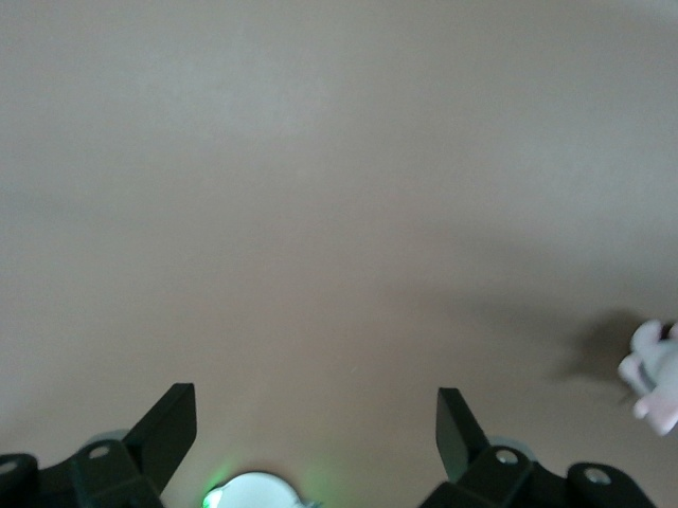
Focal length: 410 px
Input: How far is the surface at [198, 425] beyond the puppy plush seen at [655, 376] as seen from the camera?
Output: ~169 mm
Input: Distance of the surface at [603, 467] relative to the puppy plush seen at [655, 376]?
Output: ~576 mm
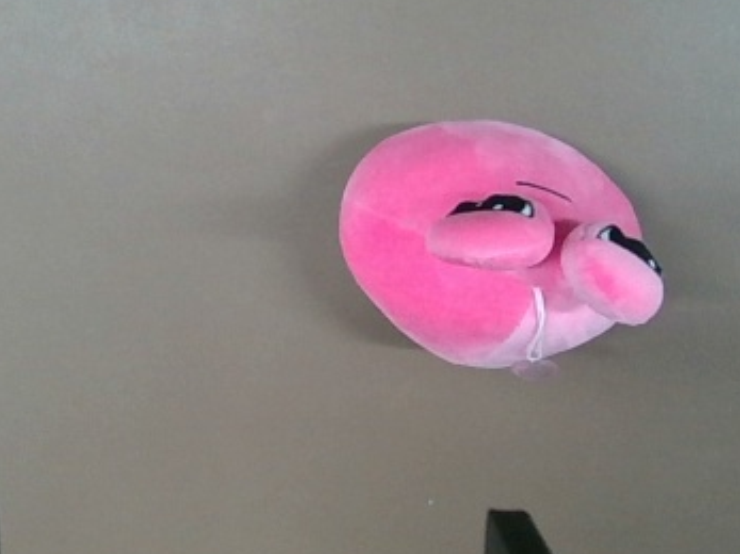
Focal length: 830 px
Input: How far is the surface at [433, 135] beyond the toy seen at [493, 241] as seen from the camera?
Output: ~111 mm
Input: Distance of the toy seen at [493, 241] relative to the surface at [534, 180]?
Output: ~90 mm
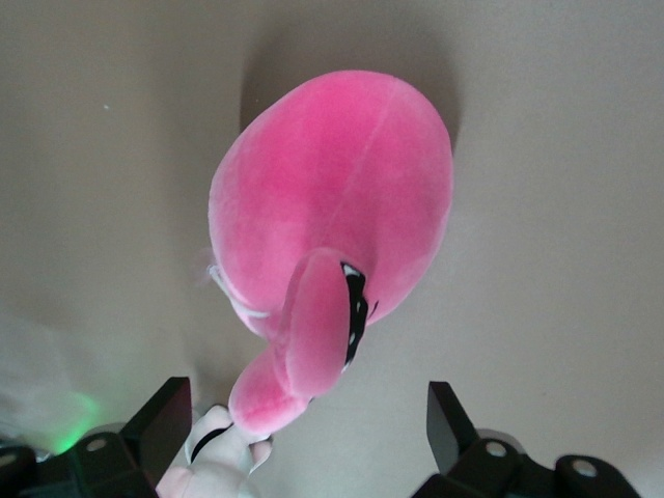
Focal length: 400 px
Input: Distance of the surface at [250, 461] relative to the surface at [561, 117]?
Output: ~512 mm
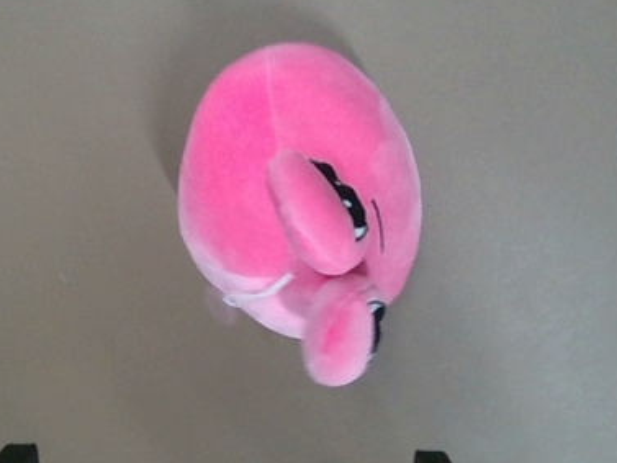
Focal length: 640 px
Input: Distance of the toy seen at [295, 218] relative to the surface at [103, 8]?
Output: ~254 mm
